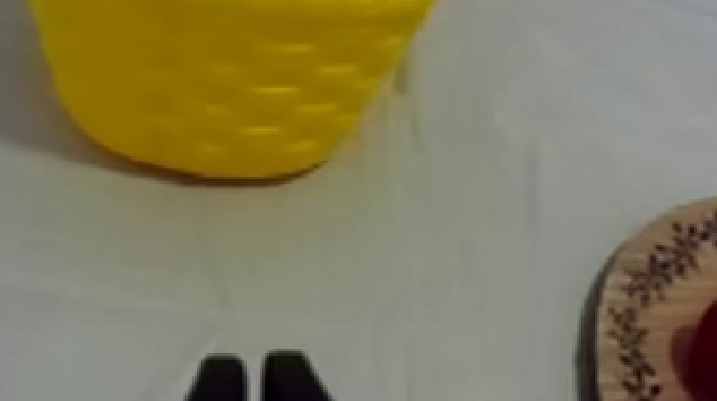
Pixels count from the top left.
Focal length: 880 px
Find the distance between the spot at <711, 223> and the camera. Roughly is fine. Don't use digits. Four hundred sixty-eight millimetres.
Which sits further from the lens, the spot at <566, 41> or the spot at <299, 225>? The spot at <566, 41>.
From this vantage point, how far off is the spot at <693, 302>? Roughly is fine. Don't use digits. Four hundred seventeen millimetres.
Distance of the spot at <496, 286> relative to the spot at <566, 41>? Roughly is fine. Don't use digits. Two hundred eighty-four millimetres.
